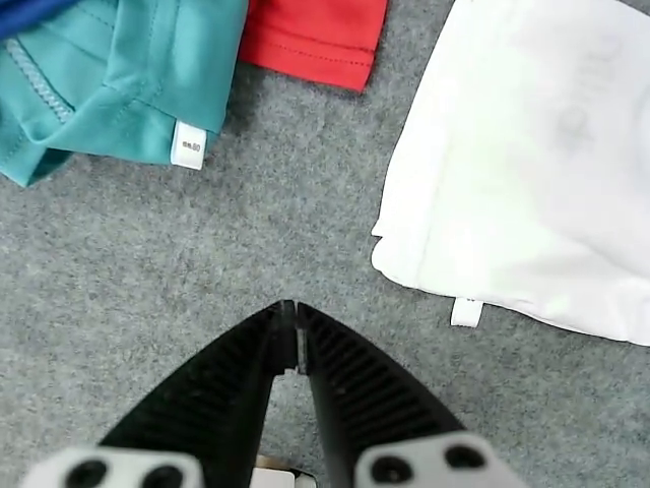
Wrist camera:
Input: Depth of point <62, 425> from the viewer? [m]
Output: 0.276 m
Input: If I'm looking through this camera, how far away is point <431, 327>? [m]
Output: 0.260 m
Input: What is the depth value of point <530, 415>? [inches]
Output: 11.0 in
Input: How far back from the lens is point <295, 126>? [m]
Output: 0.223 m
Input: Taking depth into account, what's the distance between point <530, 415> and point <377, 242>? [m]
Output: 0.148 m
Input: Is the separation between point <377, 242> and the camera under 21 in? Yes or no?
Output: yes
